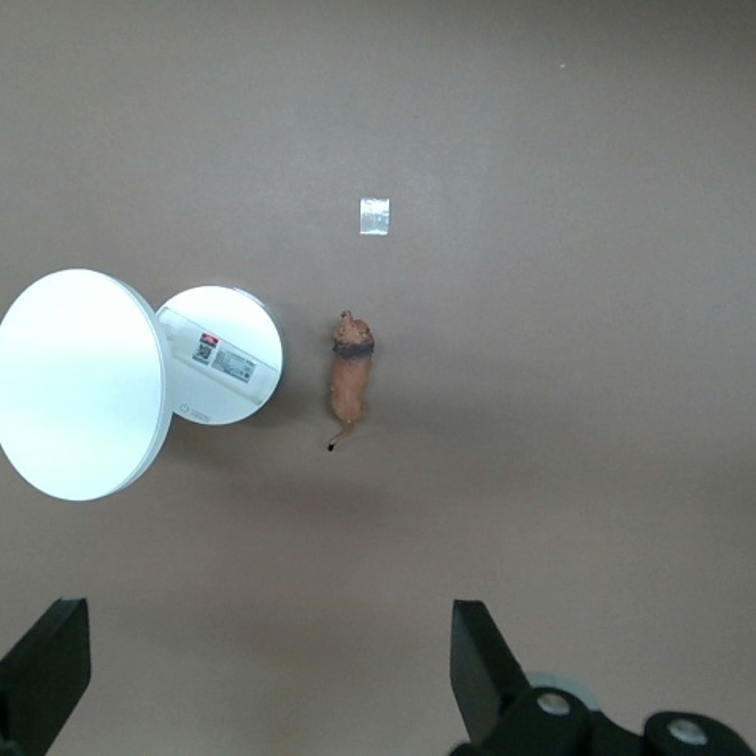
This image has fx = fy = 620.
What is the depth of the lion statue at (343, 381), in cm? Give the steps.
Physical size ≈ 3.1 cm
Opposite edges: (329, 380), (367, 383)
Size in pixels = √((367 − 329)² + (383 − 380)²) = 38 px
Distance from the camera = focal length × physical size / size in pixels = 620 × 3.1 / 38 = 50.6 cm
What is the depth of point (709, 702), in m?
0.59
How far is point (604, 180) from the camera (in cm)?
51.5
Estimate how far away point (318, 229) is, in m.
0.53
